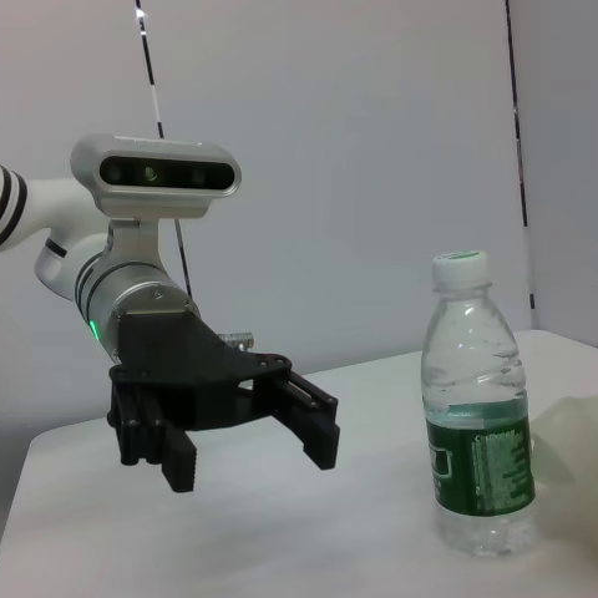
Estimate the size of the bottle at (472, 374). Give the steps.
True span ≈ 18.2 cm
Endpoints: (462, 253), (488, 555)
Apparent span = √((488 − 462)² + (555 − 253)²) = 303 px
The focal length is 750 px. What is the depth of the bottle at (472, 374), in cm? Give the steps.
Depth = focal length × true span ÷ apparent span = 750 × 18.2 ÷ 303 = 45.0 cm
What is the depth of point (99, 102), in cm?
79.4
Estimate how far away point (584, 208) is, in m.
0.792
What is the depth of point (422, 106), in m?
0.856
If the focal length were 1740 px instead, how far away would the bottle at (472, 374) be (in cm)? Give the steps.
Depth = focal length × true span ÷ apparent span = 1740 × 18.2 ÷ 303 = 104.5 cm
